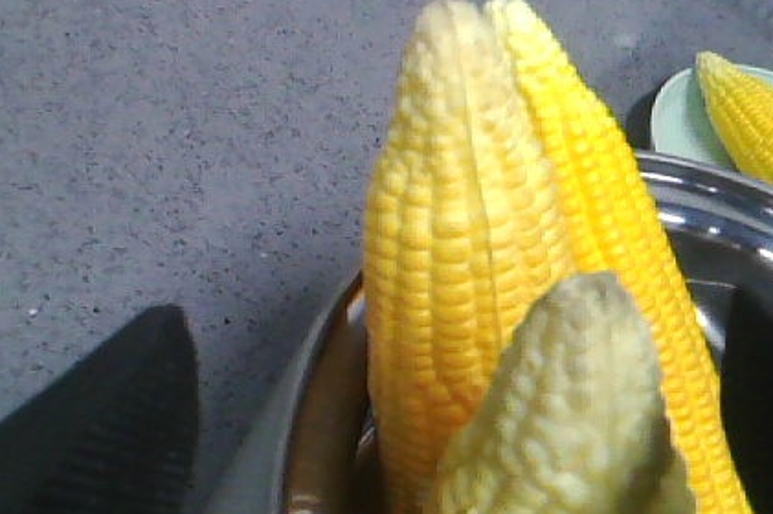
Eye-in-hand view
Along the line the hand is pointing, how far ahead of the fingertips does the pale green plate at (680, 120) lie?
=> 16 in or so.
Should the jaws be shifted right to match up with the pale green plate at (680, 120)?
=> Yep
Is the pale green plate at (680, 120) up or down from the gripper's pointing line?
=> It's down in the gripper's frame.
